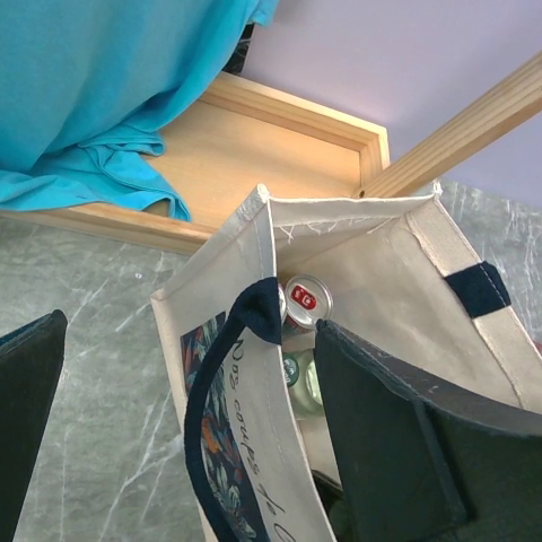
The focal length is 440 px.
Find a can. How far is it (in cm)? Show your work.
Position in the image: (309, 299)
Edge pixels: (307, 332), (308, 275)
Span in the image = sqrt((308 - 307)**2 + (332 - 275)**2) = 57 px
Actual span ~ 5.2 cm
Distance = focal length * actual span / span in the image = 440 * 5.2 / 57 = 40.1 cm
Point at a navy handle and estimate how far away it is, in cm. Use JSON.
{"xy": [256, 311], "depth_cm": 24.5}
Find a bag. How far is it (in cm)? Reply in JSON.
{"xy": [409, 285], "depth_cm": 34.4}
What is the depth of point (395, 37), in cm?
51.1
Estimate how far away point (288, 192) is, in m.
0.596
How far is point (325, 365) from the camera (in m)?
0.134
